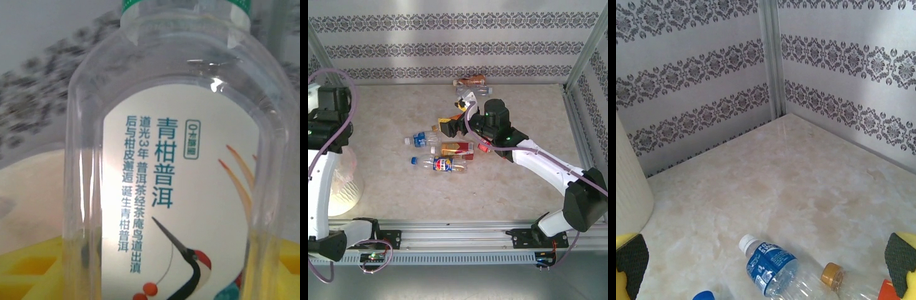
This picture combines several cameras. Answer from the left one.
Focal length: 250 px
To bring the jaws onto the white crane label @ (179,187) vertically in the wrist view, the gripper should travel 0.04 metres up.
